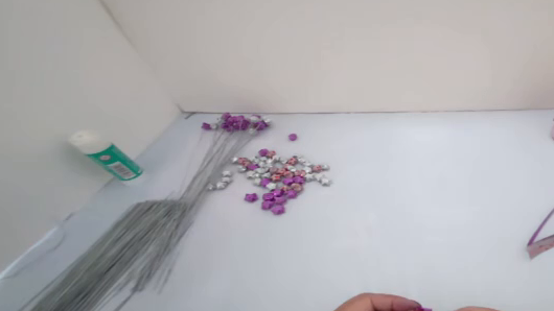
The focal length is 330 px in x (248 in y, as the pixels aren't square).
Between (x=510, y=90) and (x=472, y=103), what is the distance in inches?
2.88

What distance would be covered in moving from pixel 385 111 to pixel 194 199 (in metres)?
0.33

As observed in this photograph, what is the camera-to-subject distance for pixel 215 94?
59.5 centimetres

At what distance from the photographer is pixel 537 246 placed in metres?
0.27

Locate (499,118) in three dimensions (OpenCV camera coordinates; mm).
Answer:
(354, -80, 446)

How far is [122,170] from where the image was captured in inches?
18.37

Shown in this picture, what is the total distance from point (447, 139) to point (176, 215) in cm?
37.4

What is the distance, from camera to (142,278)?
1.239 ft

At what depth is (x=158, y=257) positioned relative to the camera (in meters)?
0.39

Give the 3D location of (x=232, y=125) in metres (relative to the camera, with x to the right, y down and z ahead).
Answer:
(-0.060, -0.063, 0.535)

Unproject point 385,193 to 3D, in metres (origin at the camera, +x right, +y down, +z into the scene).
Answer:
(0.132, 0.062, 0.379)

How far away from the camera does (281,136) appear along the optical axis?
1.666ft

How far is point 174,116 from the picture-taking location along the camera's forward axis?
59.7 centimetres

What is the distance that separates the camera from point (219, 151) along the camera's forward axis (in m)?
0.50

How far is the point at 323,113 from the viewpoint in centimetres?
53.8
